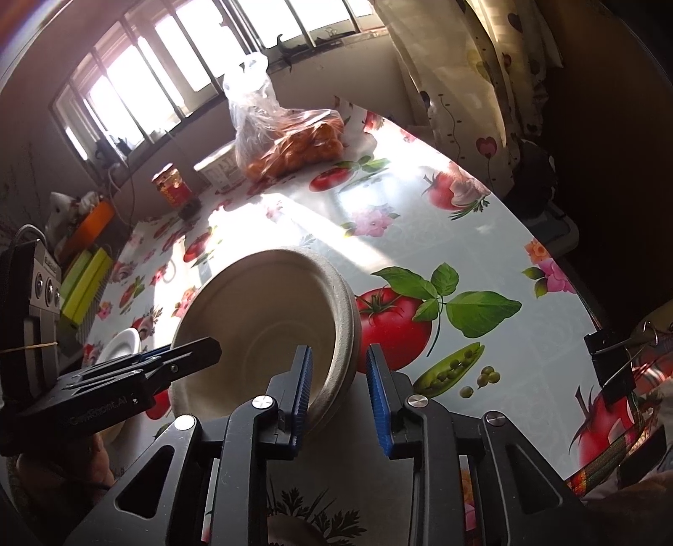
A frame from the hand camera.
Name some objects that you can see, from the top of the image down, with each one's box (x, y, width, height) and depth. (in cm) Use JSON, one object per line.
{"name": "clear plastic bag", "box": [223, 52, 121, 130], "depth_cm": 41.2}
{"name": "orange fruit", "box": [328, 116, 16, 18], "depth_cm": 39.2}
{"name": "orange fruit", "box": [313, 122, 23, 21], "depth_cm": 37.2}
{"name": "orange fruit", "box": [293, 127, 20, 20], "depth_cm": 38.1}
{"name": "orange fruit", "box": [282, 131, 29, 22], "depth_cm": 38.3}
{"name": "orange fruit", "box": [318, 138, 26, 23], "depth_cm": 37.9}
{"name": "white plastic container", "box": [194, 141, 50, 50], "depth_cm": 47.5}
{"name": "orange fruit", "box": [303, 145, 19, 19], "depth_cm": 39.7}
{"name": "orange fruit", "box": [284, 151, 21, 22], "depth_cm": 40.8}
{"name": "orange fruit", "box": [265, 155, 21, 23], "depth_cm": 42.0}
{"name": "orange fruit", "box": [246, 159, 19, 22], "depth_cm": 43.9}
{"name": "glass jar", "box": [152, 163, 41, 46], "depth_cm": 46.2}

